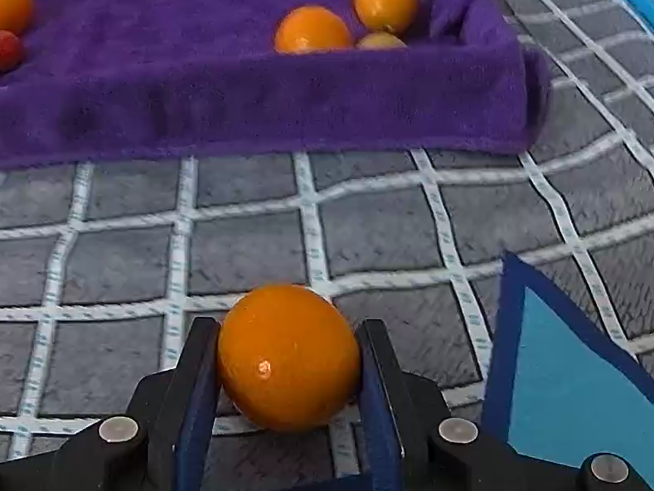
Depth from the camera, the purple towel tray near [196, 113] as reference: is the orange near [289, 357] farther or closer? closer
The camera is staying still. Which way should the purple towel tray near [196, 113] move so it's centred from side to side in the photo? right
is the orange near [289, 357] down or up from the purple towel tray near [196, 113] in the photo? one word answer down
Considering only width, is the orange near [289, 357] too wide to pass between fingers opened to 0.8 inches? yep
